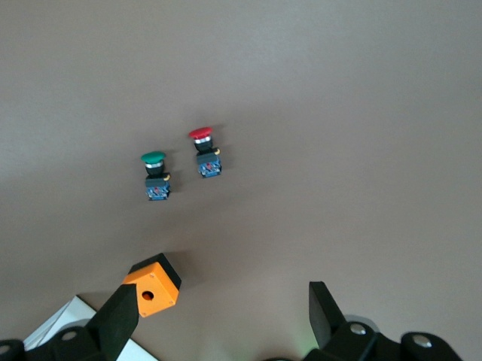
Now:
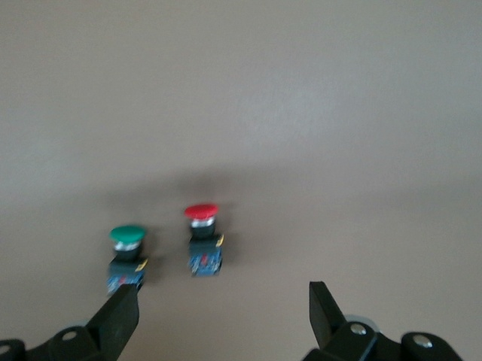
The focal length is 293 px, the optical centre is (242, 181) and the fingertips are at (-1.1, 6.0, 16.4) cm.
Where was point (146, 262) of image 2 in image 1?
[169, 176]
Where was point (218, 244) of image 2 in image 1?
[216, 153]
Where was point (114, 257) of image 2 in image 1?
[147, 175]
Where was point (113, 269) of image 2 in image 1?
[147, 183]
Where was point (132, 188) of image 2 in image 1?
[149, 124]
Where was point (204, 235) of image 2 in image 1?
[205, 148]
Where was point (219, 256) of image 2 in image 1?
[219, 161]
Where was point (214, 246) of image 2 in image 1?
[214, 155]
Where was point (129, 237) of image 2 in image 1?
[154, 159]
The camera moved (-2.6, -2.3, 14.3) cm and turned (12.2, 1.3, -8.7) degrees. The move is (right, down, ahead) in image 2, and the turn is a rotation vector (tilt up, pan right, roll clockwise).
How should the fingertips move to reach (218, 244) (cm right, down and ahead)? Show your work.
In image 1: (216, 153)
Lens distortion: small
Corrected for the turn = (216, 153) rotated by (-12.2, -1.3, 8.7) degrees = (209, 211)
Disparity in y = 211 - 244 = -33 px
Pixels from centre = 211 - 181 = 30 px
Depth = (focal length × move down - pixels from centre × move ahead) / disparity = (293 × (-2.3) - 30 × 14.3) / (-33) = (-673.9 - 429) / (-33) = -1102.9 / (-33) = 33.4 cm
Right of the camera = (x - centre x) × depth / focal length = (218 - 242) × 33.4 / 293 = -2.7 cm
Down from the camera = (y - centre y) × depth / focal length = (244 - 181) × 33.4 / 293 = 7.2 cm
Offset = (right, down, depth) - fingertips = (-2.7, 7.2, 33.4) - (-1.1, 6.0, 16.4) = (-1.6, 1.2, 17.0) cm
Would closing now pinch that exact spot? no
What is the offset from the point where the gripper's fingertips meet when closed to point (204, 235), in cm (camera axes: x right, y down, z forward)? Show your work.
In image 1: (205, 148)
Lens distortion: small
Corrected for the turn = (205, 148) rotated by (-12.2, -1.3, 8.7) degrees = (199, 205)
Disparity in y = 205 - 235 = -30 px
Pixels from centre = 205 - 181 = 24 px
Depth = (focal length × move down - pixels from centre × move ahead) / disparity = (293 × (-2.3) - 24 × 14.3) / (-30) = (-673.9 - 343.2) / (-30) = -1017.1 / (-30) = 33.9 cm
Right of the camera = (x - centre x) × depth / focal length = (204 - 242) × 33.9 / 293 = -4.4 cm
Down from the camera = (y - centre y) × depth / focal length = (235 - 181) × 33.9 / 293 = 6.2 cm
Offset = (right, down, depth) - fingertips = (-4.4, 6.2, 33.9) - (-1.1, 6.0, 16.4) = (-3.3, 0.2, 17.5) cm
Would closing now pinch that exact spot? no
